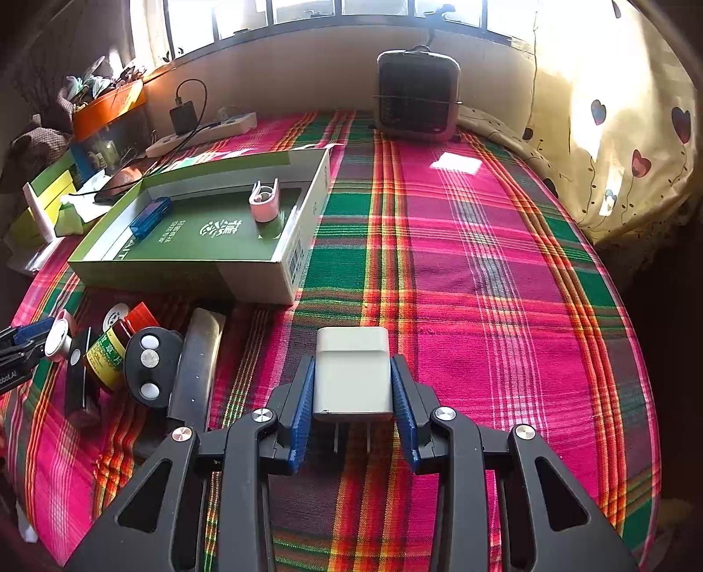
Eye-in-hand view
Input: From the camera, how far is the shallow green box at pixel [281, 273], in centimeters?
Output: 13.3
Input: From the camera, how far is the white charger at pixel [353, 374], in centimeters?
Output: 10.9
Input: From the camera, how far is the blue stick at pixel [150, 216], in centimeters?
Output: 21.3
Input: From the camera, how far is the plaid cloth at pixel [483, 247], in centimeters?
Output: 18.1
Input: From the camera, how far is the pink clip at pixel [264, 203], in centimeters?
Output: 19.3
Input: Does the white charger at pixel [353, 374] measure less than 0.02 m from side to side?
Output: No.
